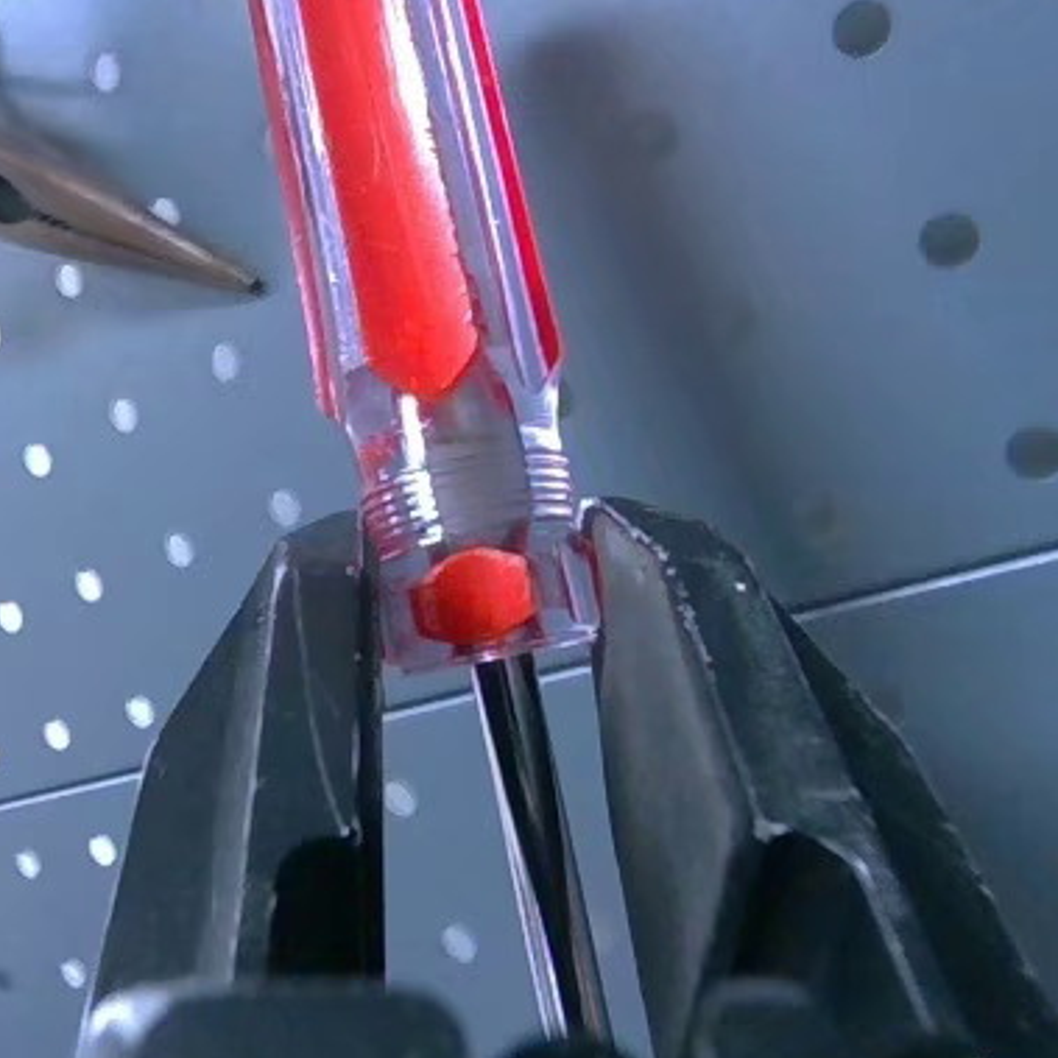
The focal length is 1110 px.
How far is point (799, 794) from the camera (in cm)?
6.4
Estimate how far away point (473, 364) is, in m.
0.095
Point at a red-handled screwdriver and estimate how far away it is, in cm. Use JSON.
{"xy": [431, 325], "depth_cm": 9.6}
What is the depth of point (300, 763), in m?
0.067
